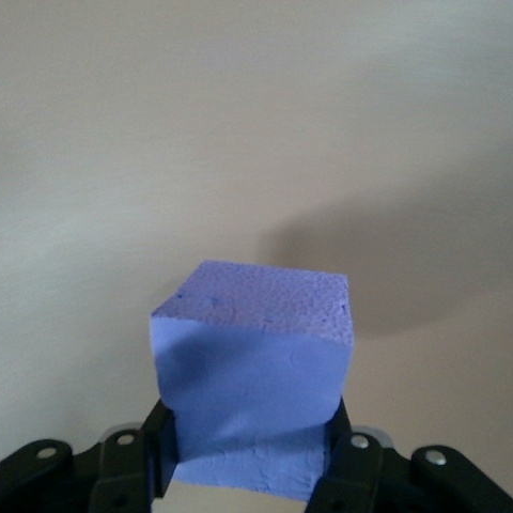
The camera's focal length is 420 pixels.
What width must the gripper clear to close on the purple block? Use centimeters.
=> Around 5.7 cm
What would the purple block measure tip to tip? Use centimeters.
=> Around 8.0 cm
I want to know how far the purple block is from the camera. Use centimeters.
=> Around 12.0 cm
